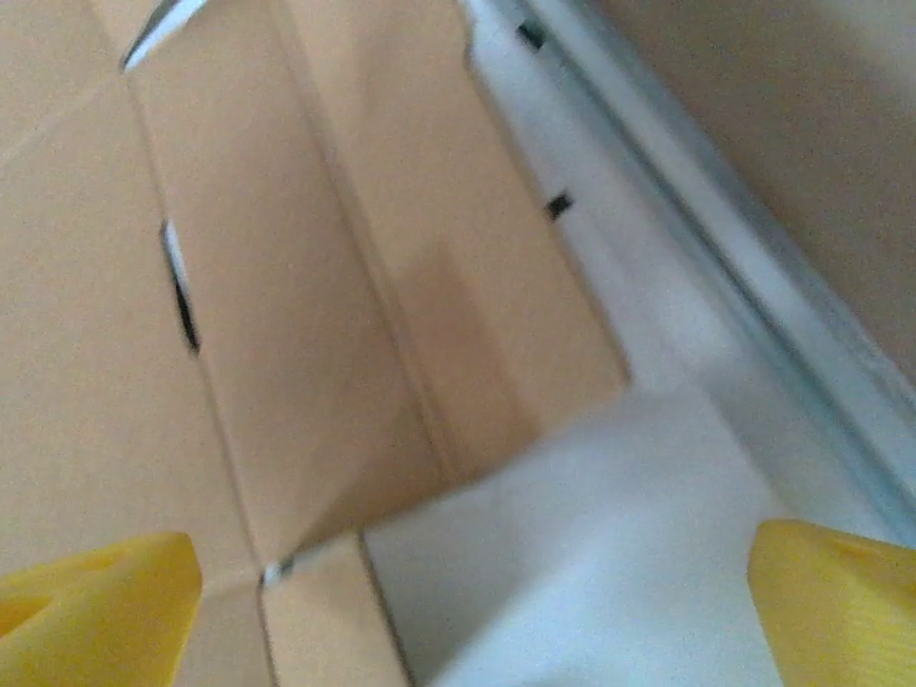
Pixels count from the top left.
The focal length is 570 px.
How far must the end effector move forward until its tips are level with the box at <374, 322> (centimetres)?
The forward distance from the fingertips along the gripper's pointing direction to the box at <374, 322> is 4.6 cm.
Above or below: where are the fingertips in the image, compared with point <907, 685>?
In the image, the fingertips are above point <907, 685>.
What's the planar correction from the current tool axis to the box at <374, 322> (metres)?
The alignment correction needed for the box at <374, 322> in the gripper's frame is 0.021 m to the left and 0.022 m up.
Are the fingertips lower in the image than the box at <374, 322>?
Yes.
